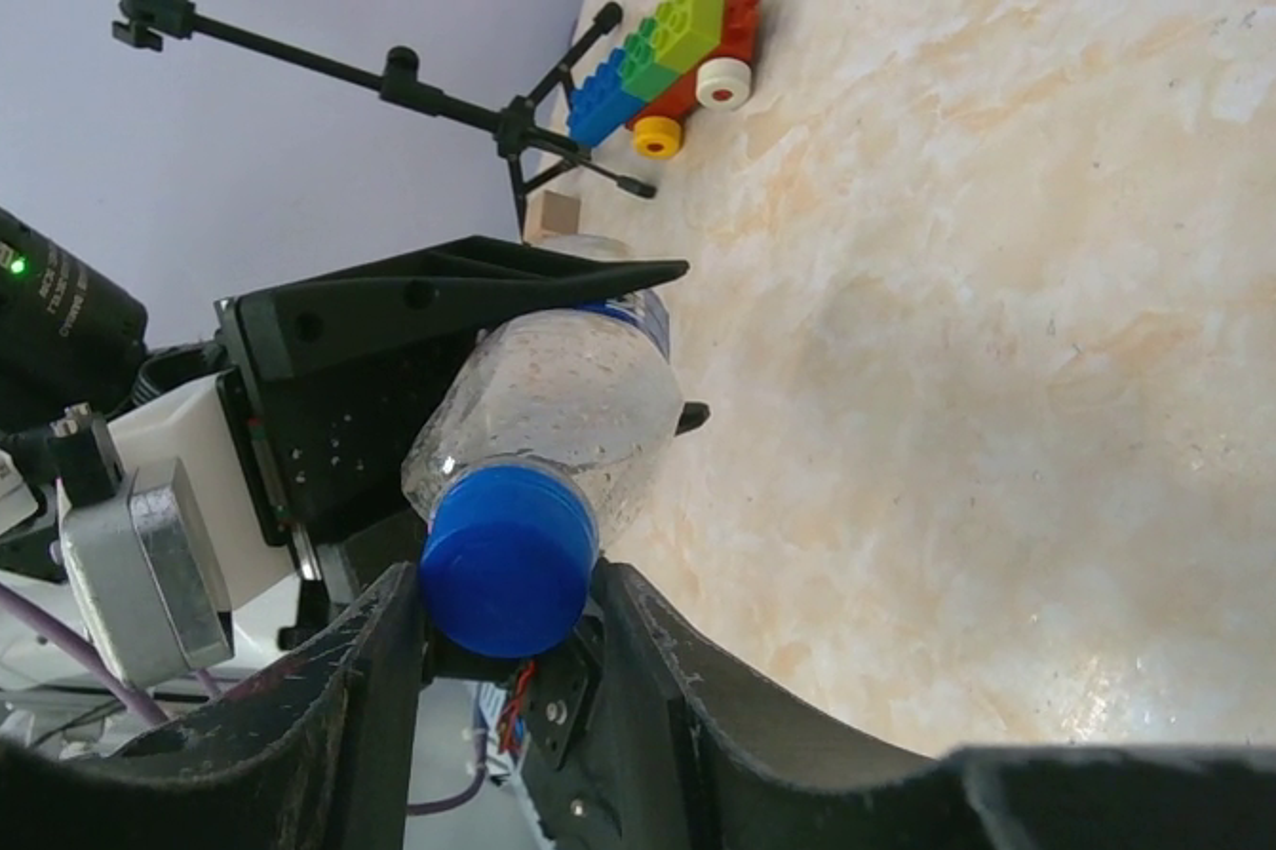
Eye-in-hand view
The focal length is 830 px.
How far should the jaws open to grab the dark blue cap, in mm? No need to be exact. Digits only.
29

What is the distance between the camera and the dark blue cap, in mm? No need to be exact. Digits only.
139

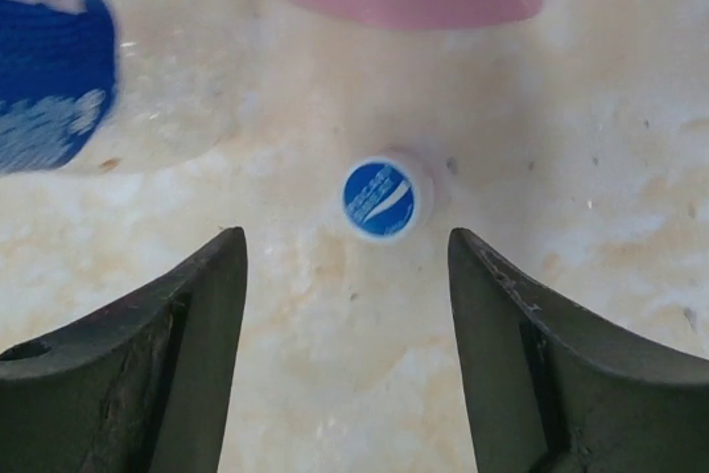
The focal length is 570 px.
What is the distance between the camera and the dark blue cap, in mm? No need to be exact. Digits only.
186

